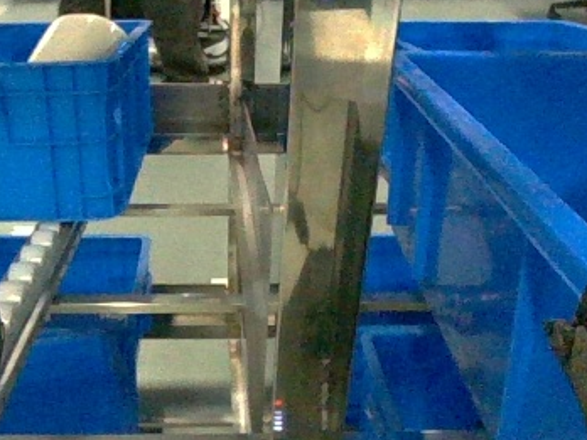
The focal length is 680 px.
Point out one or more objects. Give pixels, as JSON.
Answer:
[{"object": "steel rack post", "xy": [350, 83]}]

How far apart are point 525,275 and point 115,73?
44.1 centimetres

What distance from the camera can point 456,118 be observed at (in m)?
0.450

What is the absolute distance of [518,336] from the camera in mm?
363

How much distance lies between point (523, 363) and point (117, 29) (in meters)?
0.720

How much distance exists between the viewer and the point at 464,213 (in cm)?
45.5

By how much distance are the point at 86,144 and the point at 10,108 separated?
77mm

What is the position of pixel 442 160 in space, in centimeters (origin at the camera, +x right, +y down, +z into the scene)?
(10.5, -4.3, 49.9)

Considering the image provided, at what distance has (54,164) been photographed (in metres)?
0.647

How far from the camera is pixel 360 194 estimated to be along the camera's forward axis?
0.947 feet

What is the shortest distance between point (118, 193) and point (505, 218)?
429 mm

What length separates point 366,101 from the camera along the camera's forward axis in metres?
0.265

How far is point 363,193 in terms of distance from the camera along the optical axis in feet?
0.947

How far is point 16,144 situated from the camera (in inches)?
24.82

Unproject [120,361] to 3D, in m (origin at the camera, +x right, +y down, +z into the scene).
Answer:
(-0.240, 0.196, 0.948)
